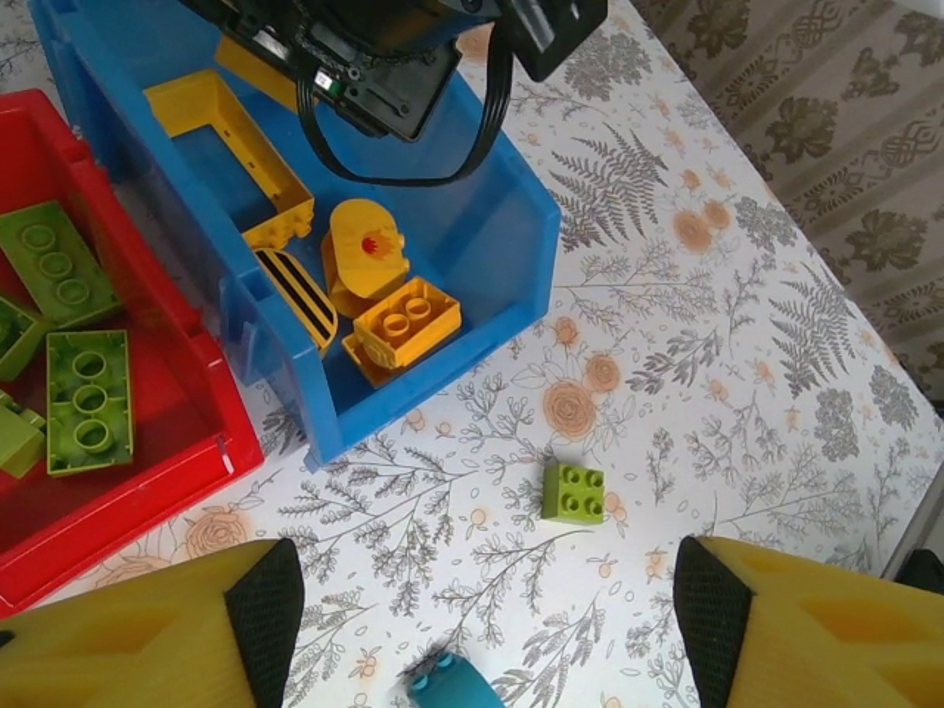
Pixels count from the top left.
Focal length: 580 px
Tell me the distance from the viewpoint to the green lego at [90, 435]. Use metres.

about 0.254 m

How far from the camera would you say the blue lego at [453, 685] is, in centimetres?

about 27.7 cm

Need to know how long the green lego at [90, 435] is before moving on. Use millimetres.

about 63 mm

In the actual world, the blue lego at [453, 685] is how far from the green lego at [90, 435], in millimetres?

about 205 mm

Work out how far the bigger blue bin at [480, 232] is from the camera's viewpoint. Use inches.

about 12.6 in

